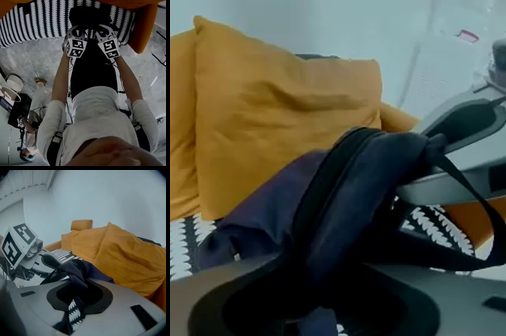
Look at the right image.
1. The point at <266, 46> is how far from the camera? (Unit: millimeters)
It's 278 mm away.
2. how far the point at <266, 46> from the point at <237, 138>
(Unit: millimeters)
approx 182 mm
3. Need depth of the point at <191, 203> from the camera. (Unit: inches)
It's 12 in away.
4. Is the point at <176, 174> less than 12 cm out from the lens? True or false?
false
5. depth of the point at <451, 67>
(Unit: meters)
The depth is 0.72 m.
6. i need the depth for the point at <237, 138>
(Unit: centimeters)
Roughly 27 cm from the viewpoint.
